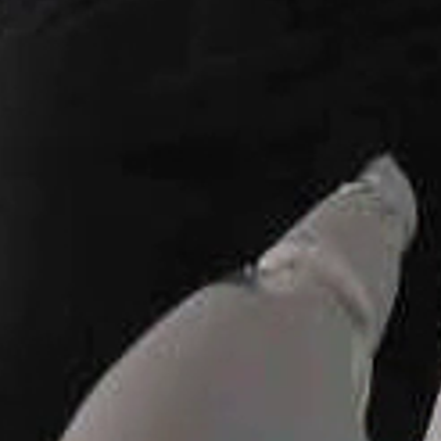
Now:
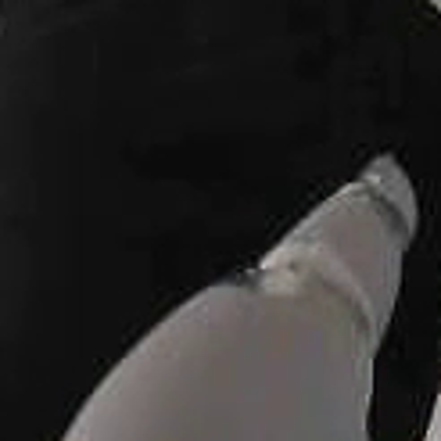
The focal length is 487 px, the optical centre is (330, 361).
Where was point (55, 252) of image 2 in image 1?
[57, 255]
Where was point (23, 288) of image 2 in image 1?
[25, 291]
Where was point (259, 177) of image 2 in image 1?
[261, 178]
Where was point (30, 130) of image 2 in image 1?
[32, 134]
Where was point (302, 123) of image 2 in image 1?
[304, 124]
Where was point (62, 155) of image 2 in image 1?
[64, 158]
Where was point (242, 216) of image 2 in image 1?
[243, 218]
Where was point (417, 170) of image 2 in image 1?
[416, 169]
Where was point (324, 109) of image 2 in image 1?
[326, 109]
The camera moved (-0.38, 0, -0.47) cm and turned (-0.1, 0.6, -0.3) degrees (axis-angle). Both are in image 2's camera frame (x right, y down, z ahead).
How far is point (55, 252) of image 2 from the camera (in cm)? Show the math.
In image 1: (57, 255)
Lens distortion: too large to triangulate
Depth ≈ 87.2 cm
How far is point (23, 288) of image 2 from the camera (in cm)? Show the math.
In image 1: (25, 291)
Lens distortion: too large to triangulate
Depth ≈ 87.1 cm
